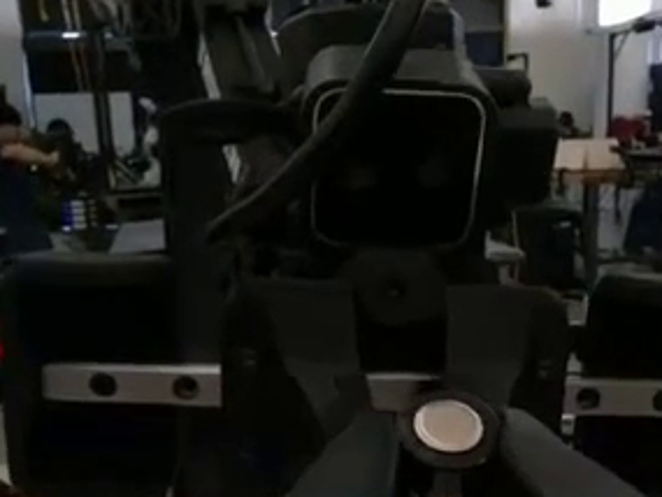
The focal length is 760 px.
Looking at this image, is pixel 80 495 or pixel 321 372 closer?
pixel 321 372

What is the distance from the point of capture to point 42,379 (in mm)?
188

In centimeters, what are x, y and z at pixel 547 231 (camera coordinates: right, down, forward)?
(142.3, -10.9, 493.9)

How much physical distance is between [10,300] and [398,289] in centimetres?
9.4

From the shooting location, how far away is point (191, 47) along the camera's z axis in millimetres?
437

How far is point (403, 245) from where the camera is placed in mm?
201

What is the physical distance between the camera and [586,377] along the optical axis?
0.190 metres

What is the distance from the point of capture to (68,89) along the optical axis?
5640mm

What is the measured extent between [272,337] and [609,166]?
4742 mm

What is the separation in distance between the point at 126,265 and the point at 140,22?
296mm

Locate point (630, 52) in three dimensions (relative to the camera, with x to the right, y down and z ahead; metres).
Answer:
(2.265, -1.474, 5.733)

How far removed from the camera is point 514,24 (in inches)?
231.04

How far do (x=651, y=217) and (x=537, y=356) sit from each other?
15.759ft

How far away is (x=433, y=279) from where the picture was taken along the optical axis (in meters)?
0.182

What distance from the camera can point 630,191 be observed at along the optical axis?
4775 millimetres

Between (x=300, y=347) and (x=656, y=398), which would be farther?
(x=656, y=398)

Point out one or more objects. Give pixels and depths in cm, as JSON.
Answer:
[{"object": "silver top cap", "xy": [444, 433], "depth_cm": 9.5}]

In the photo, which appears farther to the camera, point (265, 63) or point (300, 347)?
point (265, 63)
